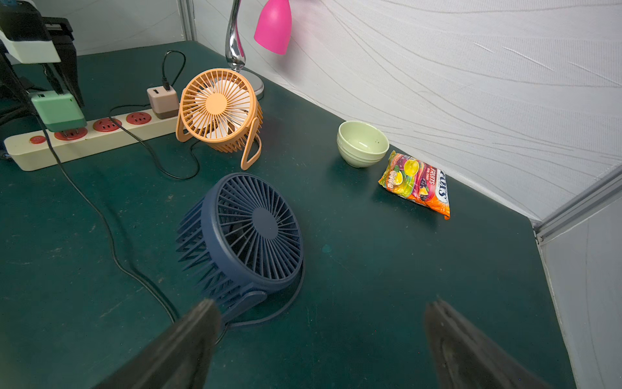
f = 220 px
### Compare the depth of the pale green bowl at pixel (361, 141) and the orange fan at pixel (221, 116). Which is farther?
pale green bowl

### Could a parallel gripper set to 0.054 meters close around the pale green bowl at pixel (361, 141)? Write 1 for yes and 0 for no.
0

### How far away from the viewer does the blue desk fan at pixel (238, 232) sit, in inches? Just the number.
8.4

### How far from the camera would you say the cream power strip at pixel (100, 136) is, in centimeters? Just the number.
35.4

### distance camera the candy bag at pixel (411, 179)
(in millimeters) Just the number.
461

